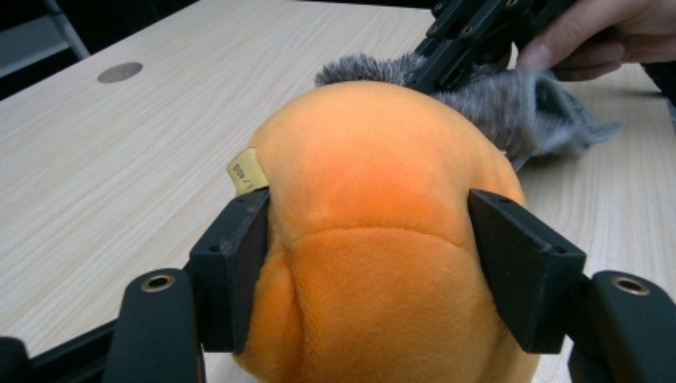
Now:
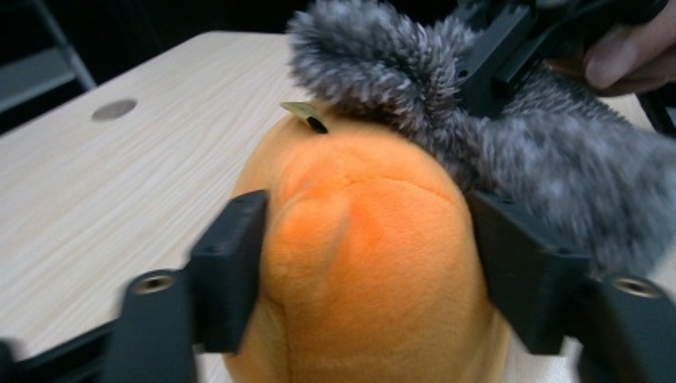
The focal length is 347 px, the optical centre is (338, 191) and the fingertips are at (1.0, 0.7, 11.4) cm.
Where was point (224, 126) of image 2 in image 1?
[234, 88]
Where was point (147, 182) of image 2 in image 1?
[160, 141]
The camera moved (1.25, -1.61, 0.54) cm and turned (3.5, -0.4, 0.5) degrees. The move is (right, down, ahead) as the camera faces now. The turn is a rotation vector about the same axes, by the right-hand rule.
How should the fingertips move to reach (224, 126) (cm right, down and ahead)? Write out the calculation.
Match in image 1: (234, 88)
Lens distortion: small, but there's too little parallax to triangulate reliably
Depth ≈ 34.1 cm
Right of the camera = (x - centre x) × depth / focal length = (224 - 338) × 34.1 / 347 = -11.2 cm
Down from the camera = (y - centre y) × depth / focal length = (126 - 191) × 34.1 / 347 = -6.4 cm
Offset = (right, down, depth) - fingertips = (-11.2, -6.4, 34.1) - (1.0, 0.7, 11.4) = (-12.2, -7.1, 22.7) cm
Between the fingers? no
